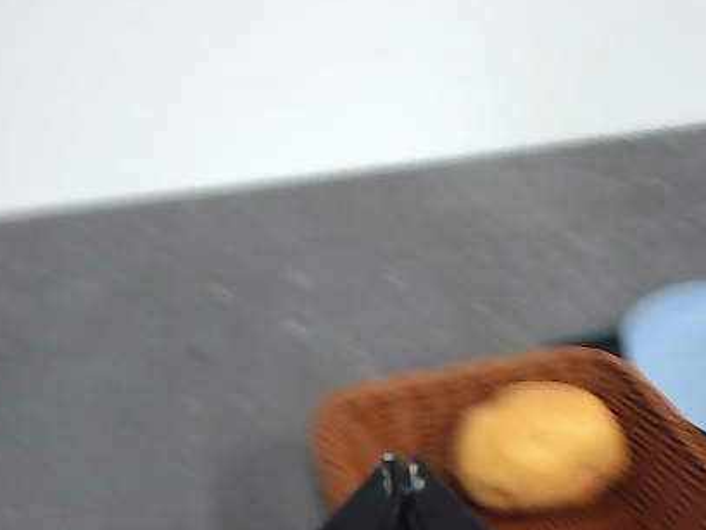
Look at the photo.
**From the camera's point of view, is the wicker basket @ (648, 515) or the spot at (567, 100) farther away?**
The spot at (567, 100).

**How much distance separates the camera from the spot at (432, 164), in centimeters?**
88.4 centimeters.

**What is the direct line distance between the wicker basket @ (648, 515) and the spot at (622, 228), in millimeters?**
Close to 385 millimeters.

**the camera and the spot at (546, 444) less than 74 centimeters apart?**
yes

